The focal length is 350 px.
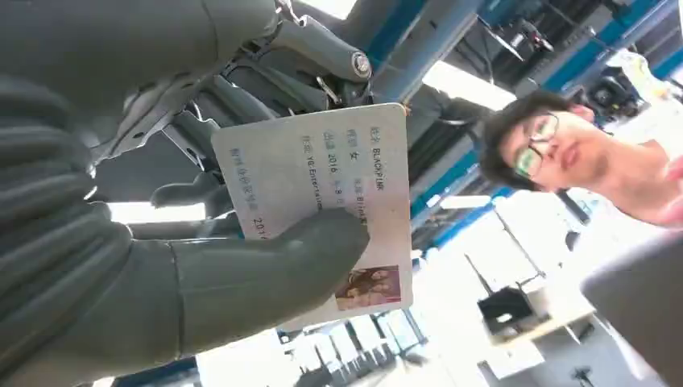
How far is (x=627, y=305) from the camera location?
16.6cm

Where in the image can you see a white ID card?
[321,177]

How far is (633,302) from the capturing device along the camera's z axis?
6.48 inches
